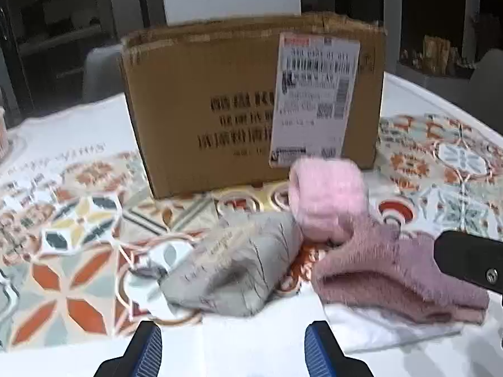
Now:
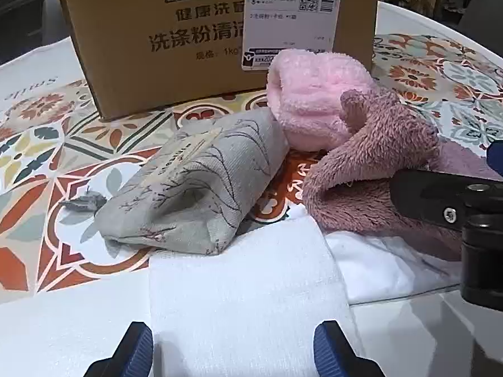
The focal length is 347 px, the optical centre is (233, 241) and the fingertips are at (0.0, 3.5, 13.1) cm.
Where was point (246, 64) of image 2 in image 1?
[273, 161]
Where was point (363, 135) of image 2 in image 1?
[351, 246]
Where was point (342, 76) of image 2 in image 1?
[344, 187]
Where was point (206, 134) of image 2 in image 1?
[243, 227]
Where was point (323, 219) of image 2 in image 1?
[324, 295]
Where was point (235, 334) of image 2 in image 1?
[261, 370]
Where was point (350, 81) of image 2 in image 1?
[349, 191]
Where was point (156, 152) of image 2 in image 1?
[203, 235]
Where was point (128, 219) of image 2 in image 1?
[188, 289]
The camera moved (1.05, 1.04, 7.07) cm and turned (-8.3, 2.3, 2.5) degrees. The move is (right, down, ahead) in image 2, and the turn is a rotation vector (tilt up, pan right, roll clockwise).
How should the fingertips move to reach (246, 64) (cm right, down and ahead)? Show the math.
Match in image 1: (273, 161)
Lens distortion: too large to triangulate
Depth: about 23.6 cm
Right of the camera: about 1.0 cm
Down from the camera: about -13.3 cm
From the fingertips = (right, down, depth) - fingertips = (1.0, -13.3, 23.6) - (0.0, 3.5, 13.1) = (1.0, -16.8, 10.5) cm
If I closed now, would that point be between the fingertips? no
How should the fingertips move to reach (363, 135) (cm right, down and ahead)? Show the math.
Match in image 1: (351, 246)
Lens distortion: too large to triangulate
Depth: about 11.4 cm
Right of the camera: about 4.7 cm
Down from the camera: about -3.8 cm
From the fingertips = (right, down, depth) - fingertips = (4.7, -3.8, 11.4) - (0.0, 3.5, 13.1) = (4.7, -7.3, -1.7) cm
If I closed now, would that point be between the fingertips? no
